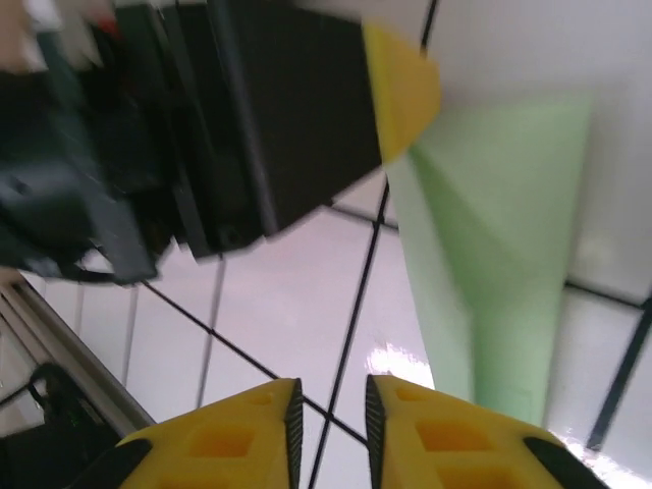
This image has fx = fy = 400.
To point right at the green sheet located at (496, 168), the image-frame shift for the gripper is up.
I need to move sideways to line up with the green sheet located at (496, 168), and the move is 6.1 centimeters to the right.
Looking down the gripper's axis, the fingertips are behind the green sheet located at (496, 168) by 7.8 centimeters.
